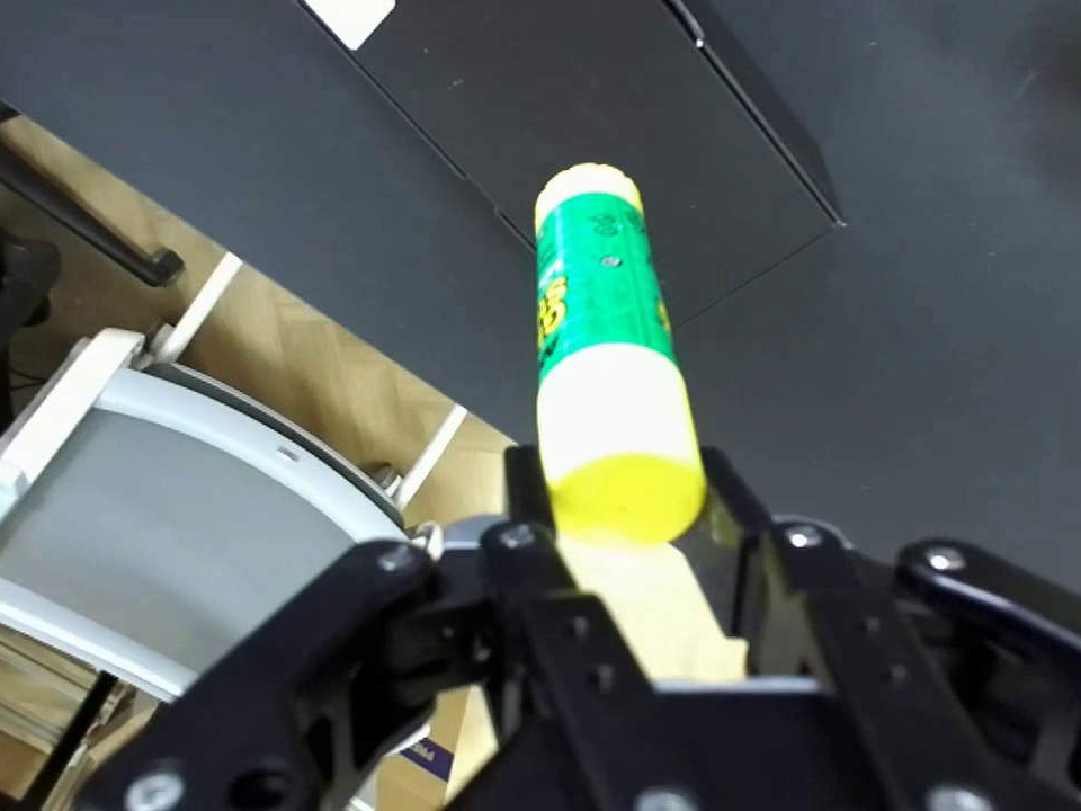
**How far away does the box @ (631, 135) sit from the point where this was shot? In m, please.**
0.305 meters

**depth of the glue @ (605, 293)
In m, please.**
0.183 meters

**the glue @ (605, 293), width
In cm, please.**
2.9 centimeters

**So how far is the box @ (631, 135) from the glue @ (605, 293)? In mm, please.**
147 millimeters

